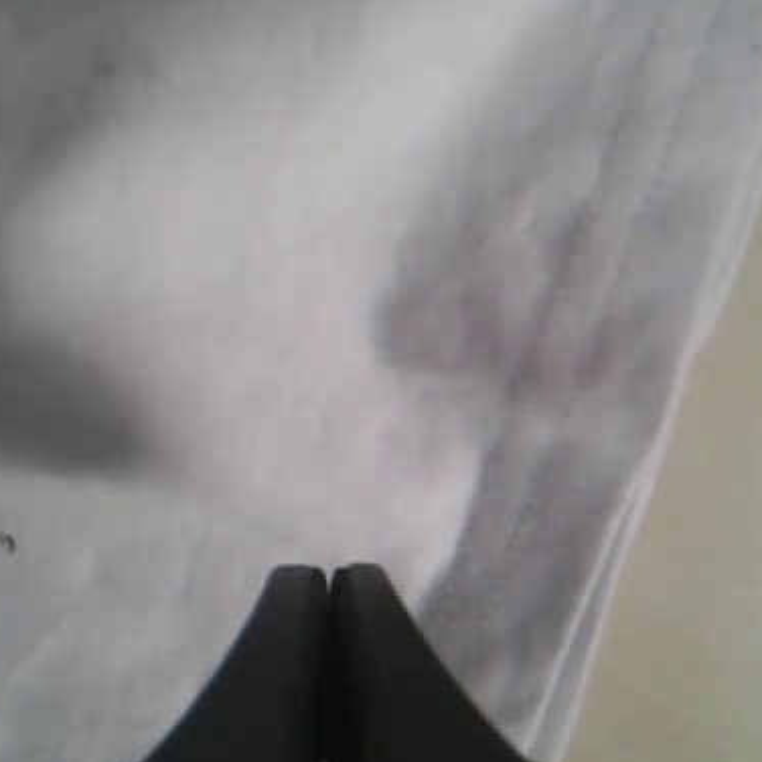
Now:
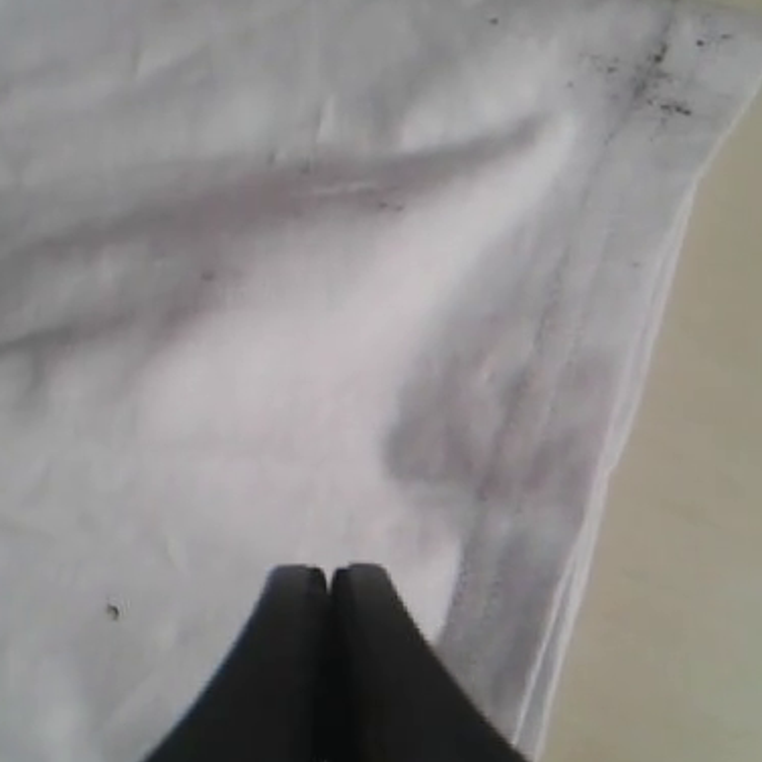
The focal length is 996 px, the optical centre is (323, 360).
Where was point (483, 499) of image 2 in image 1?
[516, 398]
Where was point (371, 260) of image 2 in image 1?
[359, 42]
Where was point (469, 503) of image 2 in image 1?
[494, 399]
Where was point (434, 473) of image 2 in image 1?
[446, 358]
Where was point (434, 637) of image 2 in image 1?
[441, 572]
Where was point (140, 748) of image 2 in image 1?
[54, 709]
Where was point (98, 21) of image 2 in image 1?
out of view
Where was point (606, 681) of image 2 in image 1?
[669, 626]
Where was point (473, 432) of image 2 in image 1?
[503, 301]
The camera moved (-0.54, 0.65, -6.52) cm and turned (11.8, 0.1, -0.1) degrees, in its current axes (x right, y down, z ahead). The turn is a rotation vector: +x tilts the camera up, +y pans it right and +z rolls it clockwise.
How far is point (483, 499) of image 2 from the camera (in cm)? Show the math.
Same point in image 1: (516, 398)
Lens distortion: small
Corrected for the turn = (516, 398) rotated by (-11.8, -0.1, 0.1) degrees = (520, 608)
Shift in y = 608 - 499 = 109 px
Pixels from centre = 608 - 360 = 248 px
Depth = (focal length * move down - pixels from centre * move ahead) / shift = (996 * 0.65 - 248 * (-6.52)) / 109 = (647.4 - (-1616.96)) / 109 = 2264.36 / 109 = 20.8 cm
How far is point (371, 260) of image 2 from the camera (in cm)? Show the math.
Same point in image 1: (359, 42)
Lens distortion: small
Corrected for the turn = (359, 42) rotated by (-11.8, -0.1, 0.1) degrees = (356, 257)
Shift in x = 356 - 371 = -15 px
Pixels from centre = 356 - 323 = 33 px
Depth = (focal length * move right - pixels from centre * move ahead) / shift = (996 * (-0.54) - 33 * (-6.52)) / (-15) = (-537.84 - (-215.16)) / (-15) = -322.68 / (-15) = 21.5 cm
